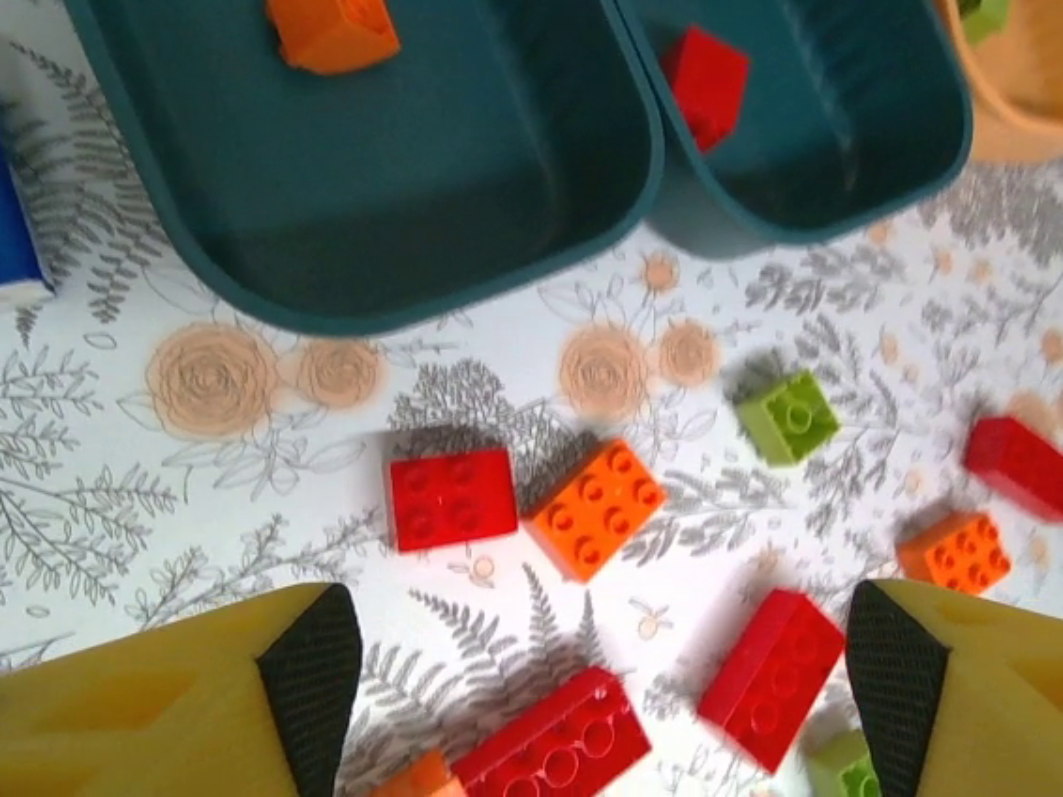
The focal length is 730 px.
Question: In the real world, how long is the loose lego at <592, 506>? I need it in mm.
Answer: 50

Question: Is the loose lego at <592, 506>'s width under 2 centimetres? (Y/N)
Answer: N

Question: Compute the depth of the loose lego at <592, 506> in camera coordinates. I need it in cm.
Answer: 27.4

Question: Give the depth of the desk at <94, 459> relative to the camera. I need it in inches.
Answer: 9.1

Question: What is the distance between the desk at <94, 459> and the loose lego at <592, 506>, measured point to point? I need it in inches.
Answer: 6.6

